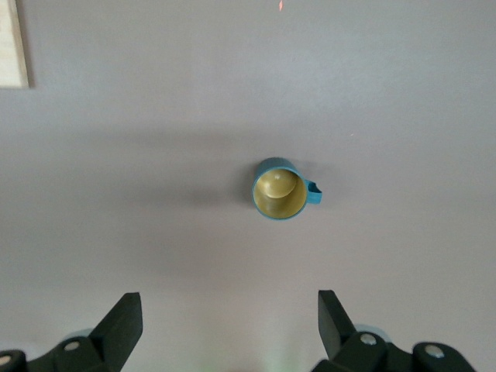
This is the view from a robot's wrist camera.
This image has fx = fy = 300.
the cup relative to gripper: right: 71 mm, then up: 6 mm, then forward: 370 mm
